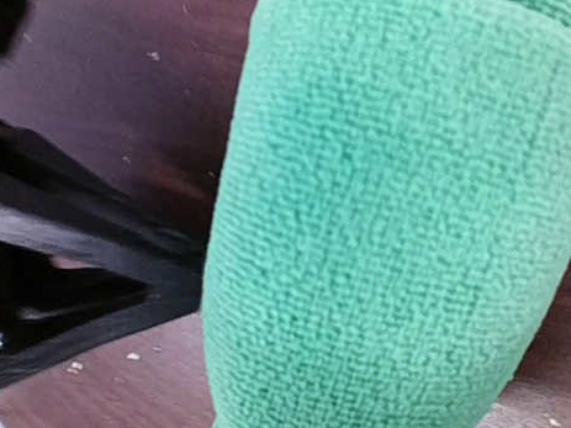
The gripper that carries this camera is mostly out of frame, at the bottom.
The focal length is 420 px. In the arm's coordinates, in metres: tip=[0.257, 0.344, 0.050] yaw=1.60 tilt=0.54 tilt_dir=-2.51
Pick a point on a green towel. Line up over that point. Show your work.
Green towel: at (426, 104)
Where the gripper would land: (380, 366)
Offset right in the picture ≈ 0.025 m
Offset up in the picture ≈ 0.065 m
Picture right, in the arm's axes = (cos(yaw), sin(yaw)) = (cos(1.60), sin(1.60)) = (-0.029, 1.000)
Picture up, in the arm's axes = (-sin(yaw), cos(yaw)) = (-1.000, -0.029)
Move = offset right · picture right + offset up · picture up = 0.025 · (-0.029, 1.000) + 0.065 · (-1.000, -0.029) = (-0.066, 0.023) m
New position = tip + move = (0.257, 0.344) + (-0.066, 0.023) = (0.191, 0.367) m
Distance to move = √((-0.066)² + 0.023²) = 0.070 m
Lined up before the move (within 0.02 m)? 0.070 ≥ 0.02, so no
